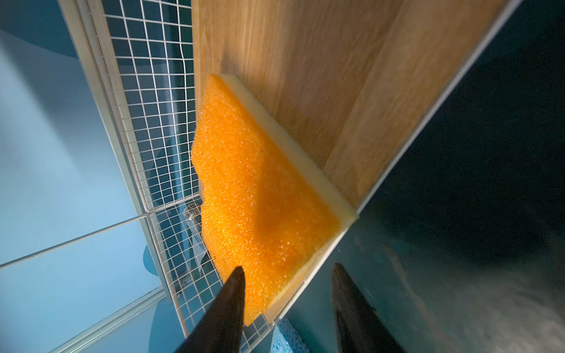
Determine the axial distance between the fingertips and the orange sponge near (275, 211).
1.9 centimetres
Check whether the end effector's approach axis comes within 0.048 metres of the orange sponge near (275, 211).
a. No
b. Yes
b
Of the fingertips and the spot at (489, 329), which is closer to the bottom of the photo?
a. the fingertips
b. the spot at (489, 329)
b
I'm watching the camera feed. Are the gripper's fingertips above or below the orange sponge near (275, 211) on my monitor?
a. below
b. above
a
